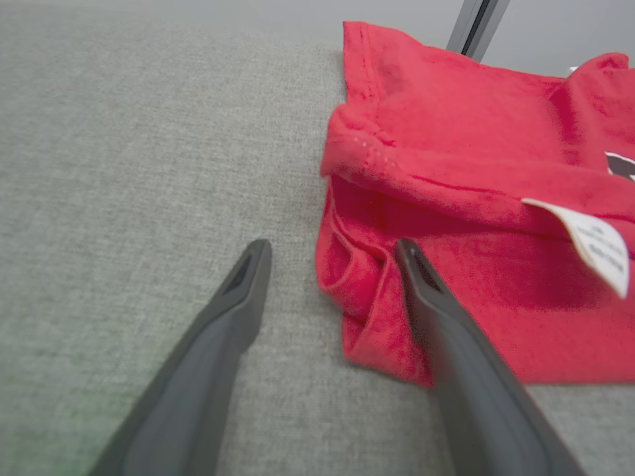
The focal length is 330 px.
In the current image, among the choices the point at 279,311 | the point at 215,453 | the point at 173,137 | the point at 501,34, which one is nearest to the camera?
the point at 215,453

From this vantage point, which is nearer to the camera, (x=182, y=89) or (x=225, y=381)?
(x=225, y=381)

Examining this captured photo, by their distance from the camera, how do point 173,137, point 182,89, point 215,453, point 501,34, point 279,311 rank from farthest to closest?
1. point 501,34
2. point 182,89
3. point 173,137
4. point 279,311
5. point 215,453

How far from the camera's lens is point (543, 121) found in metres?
0.18

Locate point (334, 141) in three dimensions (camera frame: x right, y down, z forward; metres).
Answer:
(0.005, -0.026, 0.086)

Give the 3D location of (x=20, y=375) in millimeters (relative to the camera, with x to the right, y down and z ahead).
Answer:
(-67, 31, 76)

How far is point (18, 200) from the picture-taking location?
106 millimetres

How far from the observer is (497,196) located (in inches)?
3.64

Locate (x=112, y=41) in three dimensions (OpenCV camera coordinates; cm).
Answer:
(-12.1, -11.6, 19.2)

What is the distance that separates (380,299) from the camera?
0.09 meters

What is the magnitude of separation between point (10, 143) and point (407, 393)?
16.0 centimetres

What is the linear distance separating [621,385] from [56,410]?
0.14 metres

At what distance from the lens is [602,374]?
83 mm

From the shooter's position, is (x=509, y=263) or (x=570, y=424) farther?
(x=509, y=263)

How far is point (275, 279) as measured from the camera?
0.10 meters

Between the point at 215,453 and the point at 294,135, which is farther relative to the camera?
the point at 294,135

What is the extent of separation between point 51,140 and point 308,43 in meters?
0.17

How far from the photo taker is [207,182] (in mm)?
119

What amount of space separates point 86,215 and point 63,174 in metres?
0.02

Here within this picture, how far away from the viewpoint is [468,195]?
9.1 centimetres

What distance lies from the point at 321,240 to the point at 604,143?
0.574ft

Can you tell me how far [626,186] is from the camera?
0.346 feet

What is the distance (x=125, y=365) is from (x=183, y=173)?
0.222ft
